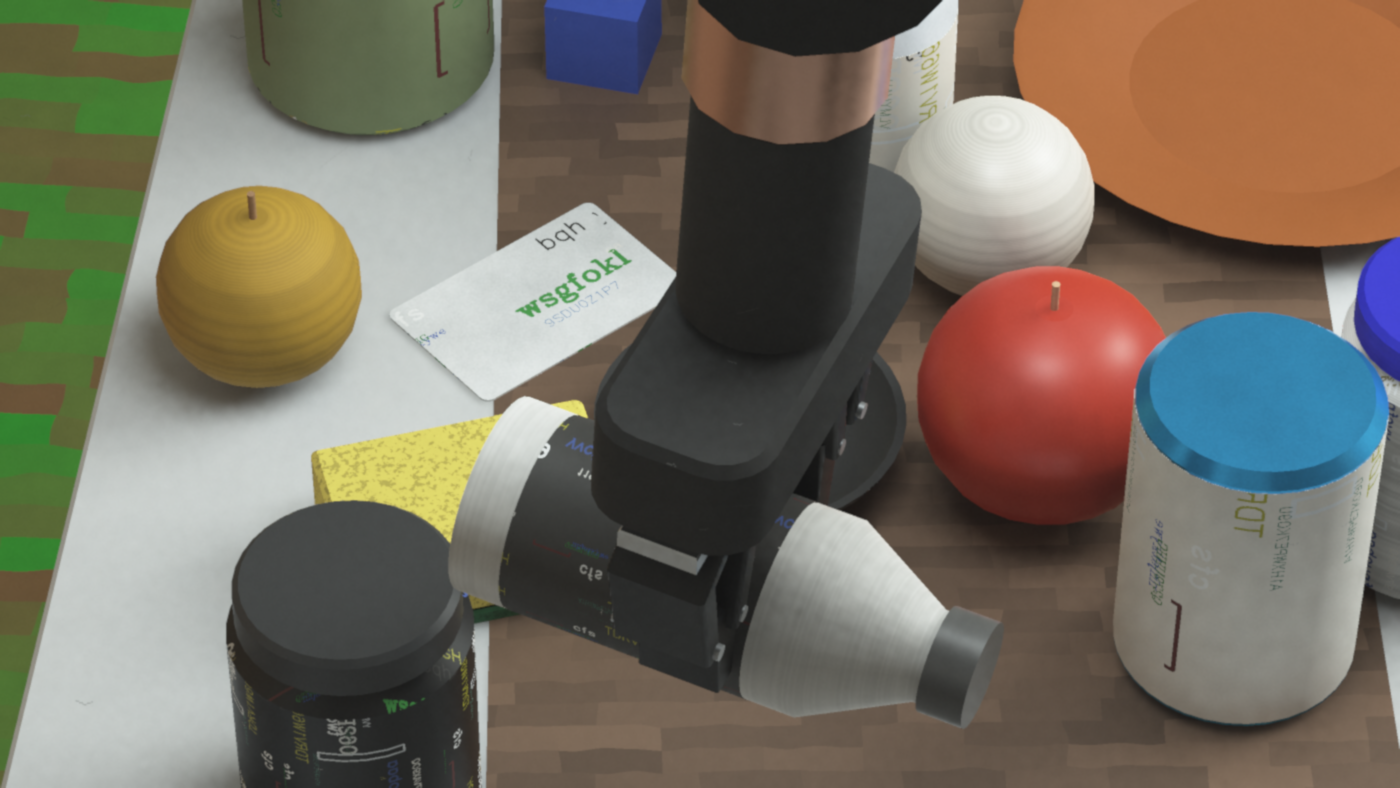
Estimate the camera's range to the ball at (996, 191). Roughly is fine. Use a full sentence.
From the lens, the ball at (996, 191) is about 1.5 m away.
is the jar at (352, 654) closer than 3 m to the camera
Yep
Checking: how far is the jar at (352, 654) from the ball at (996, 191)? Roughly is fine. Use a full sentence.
The straight-line distance between the jar at (352, 654) and the ball at (996, 191) is 0.3 m.
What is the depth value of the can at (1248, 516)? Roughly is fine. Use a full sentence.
Measured from the camera, the can at (1248, 516) is 1.4 m away.
